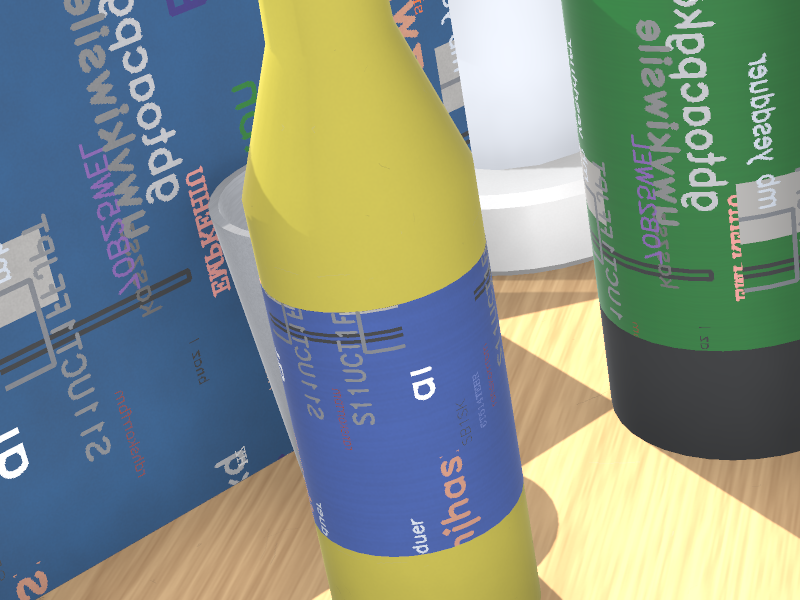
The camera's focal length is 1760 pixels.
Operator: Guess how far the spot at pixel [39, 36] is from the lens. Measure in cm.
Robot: Its depth is about 49.6 cm.
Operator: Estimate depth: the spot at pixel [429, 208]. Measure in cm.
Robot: That's 42.8 cm.
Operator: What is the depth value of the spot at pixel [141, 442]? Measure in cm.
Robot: Maybe 55.7 cm.
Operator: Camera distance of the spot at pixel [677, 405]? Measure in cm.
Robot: Approximately 55.2 cm.
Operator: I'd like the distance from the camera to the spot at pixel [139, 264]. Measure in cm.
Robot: Around 53.8 cm.
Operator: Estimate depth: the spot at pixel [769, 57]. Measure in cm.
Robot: Roughly 49.0 cm.
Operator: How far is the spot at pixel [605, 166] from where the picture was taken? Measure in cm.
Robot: The depth is 52.9 cm.
